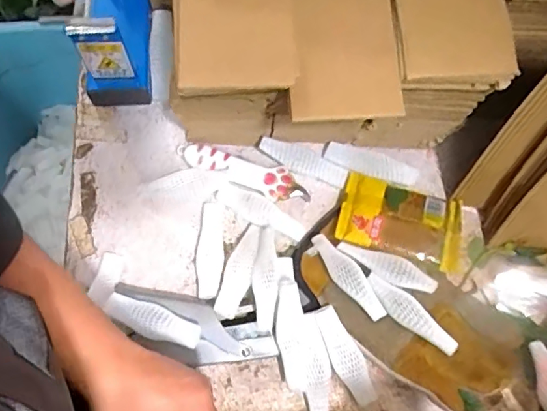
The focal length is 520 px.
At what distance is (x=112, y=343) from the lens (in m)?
0.341

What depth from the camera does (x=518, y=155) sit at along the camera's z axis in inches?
16.91

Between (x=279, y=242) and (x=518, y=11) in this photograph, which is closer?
(x=518, y=11)

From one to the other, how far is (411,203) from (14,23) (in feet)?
3.665

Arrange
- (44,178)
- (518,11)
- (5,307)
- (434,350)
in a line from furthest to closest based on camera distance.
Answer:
(44,178) > (434,350) > (518,11) > (5,307)

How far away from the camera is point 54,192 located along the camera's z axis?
53.50 inches

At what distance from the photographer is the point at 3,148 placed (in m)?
1.541

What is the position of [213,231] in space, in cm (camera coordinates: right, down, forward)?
(-5.9, 2.5, 50.3)

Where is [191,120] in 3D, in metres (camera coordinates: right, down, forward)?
(-0.075, -0.078, 0.473)

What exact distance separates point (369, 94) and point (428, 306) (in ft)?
0.692

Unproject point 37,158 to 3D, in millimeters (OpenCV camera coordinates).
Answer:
(-645, -129, 1376)

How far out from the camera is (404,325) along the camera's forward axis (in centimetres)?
45.5

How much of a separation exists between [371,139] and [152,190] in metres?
0.221

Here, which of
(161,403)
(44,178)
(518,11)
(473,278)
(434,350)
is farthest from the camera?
(44,178)

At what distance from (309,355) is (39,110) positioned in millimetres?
1302

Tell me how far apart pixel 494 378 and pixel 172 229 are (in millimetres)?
307

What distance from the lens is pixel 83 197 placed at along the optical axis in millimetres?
505

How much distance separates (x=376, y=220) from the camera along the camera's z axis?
0.481 m

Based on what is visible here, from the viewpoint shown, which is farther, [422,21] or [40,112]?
[40,112]

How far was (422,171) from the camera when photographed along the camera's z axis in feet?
1.730

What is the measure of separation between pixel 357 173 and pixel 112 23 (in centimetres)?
26.4

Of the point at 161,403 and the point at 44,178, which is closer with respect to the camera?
the point at 161,403

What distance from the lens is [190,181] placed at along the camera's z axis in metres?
0.503
